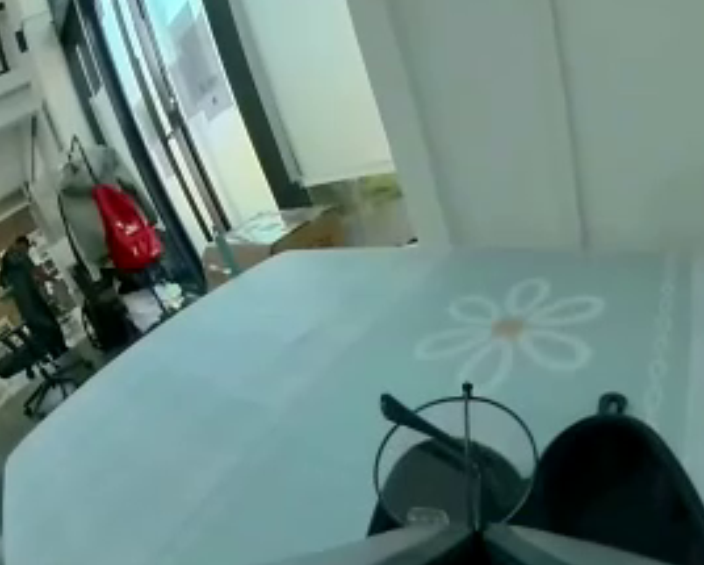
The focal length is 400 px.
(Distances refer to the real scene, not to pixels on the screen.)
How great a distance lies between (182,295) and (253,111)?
1.864 metres

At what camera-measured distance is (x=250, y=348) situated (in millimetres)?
467

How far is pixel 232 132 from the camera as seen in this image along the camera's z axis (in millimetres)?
1916

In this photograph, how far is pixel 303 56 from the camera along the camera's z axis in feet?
4.561

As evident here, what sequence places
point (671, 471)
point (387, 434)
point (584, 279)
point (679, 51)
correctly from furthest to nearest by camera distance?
1. point (679, 51)
2. point (584, 279)
3. point (387, 434)
4. point (671, 471)

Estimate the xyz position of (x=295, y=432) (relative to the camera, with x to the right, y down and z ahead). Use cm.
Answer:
(-4.6, 11.1, 29.6)

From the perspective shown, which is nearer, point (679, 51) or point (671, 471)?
point (671, 471)

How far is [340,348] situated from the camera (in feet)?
1.264

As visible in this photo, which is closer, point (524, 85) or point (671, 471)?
point (671, 471)

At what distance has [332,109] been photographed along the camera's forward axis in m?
1.423

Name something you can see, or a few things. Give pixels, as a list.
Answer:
- black glasses case (626,492)
- wire-framed glasses (453,455)

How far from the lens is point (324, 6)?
1206mm

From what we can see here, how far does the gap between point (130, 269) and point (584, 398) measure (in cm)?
304.5

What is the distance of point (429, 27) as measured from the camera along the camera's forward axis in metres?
0.647

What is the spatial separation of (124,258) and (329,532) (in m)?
2.946

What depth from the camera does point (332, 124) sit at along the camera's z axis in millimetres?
1469

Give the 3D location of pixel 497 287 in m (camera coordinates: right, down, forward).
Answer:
(0.141, 0.003, 0.371)

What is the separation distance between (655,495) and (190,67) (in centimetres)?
231.9
